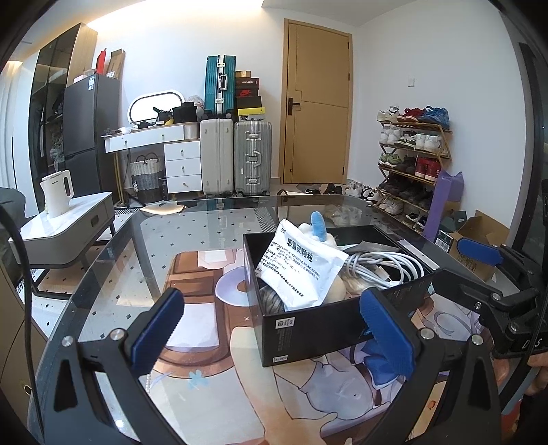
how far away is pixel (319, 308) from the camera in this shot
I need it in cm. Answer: Around 13.2 centimeters
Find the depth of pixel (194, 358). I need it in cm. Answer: Around 15.5 centimeters
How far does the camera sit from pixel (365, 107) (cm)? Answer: Around 202.7 centimeters
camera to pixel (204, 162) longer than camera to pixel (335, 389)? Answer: Yes
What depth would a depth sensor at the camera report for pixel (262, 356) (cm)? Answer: Around 14.7 centimeters
